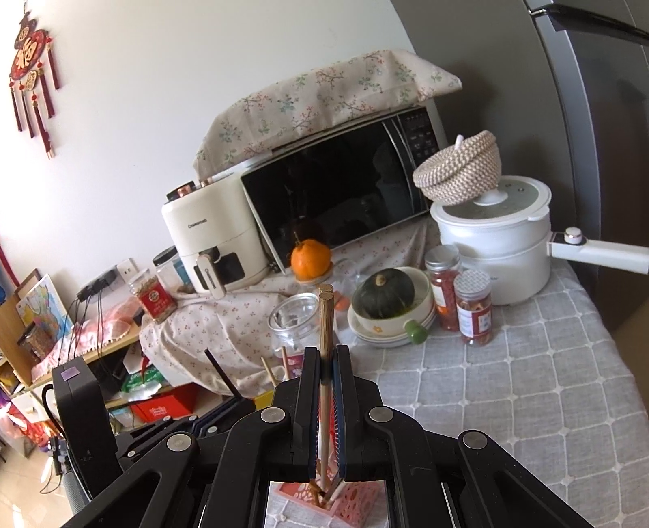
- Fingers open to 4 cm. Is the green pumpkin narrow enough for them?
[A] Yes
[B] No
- [B] No
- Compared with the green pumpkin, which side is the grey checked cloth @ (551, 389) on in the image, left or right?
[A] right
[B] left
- [A] right
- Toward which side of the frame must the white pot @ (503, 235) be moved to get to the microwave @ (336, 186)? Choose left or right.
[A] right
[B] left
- [B] left
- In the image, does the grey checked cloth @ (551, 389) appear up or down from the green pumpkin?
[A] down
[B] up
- [A] down
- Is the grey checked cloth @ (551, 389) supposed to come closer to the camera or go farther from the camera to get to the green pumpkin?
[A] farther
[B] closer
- [A] farther
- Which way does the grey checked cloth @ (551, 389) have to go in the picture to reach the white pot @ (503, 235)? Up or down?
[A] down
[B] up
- [B] up
